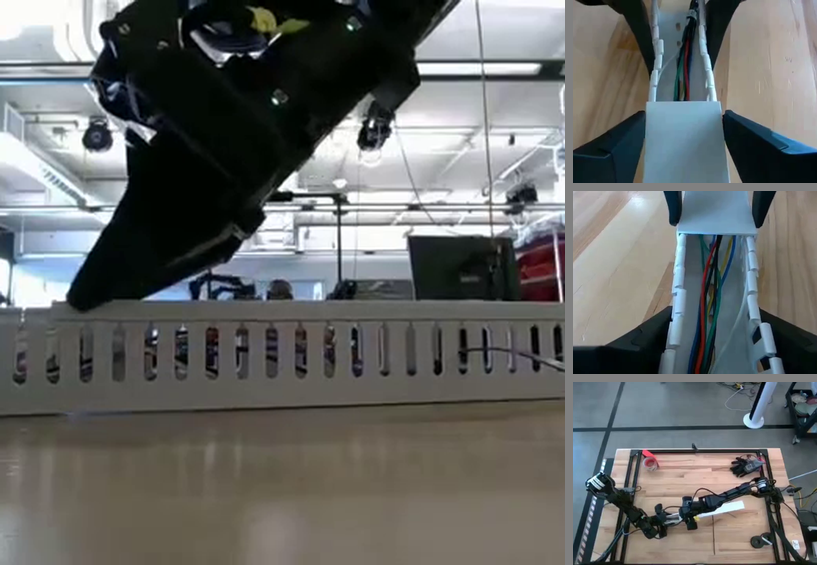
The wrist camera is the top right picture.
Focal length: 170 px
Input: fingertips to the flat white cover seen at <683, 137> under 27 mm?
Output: yes
